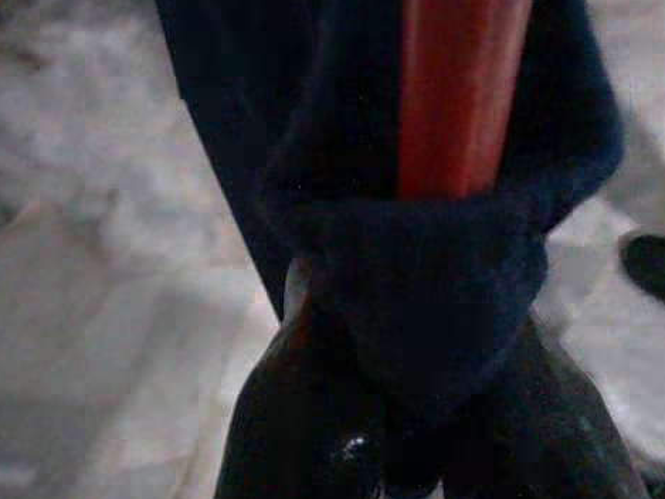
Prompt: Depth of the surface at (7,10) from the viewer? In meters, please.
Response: The surface at (7,10) sits about 0.916 meters away.

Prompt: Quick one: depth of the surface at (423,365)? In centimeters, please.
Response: It's roughly 6.0 centimeters from the lens.

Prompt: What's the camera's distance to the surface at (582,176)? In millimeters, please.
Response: Approximately 59 millimeters.

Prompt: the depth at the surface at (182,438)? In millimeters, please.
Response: I'd estimate 714 millimeters.

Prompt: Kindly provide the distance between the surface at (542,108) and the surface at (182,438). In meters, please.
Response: roughly 0.726 meters

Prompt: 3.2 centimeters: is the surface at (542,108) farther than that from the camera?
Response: Yes

